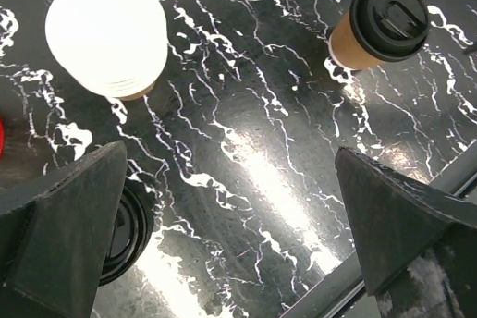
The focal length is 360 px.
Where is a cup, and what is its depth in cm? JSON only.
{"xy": [383, 28], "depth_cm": 35.9}
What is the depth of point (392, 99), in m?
0.46
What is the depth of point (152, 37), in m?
0.28
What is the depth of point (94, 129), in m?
0.39
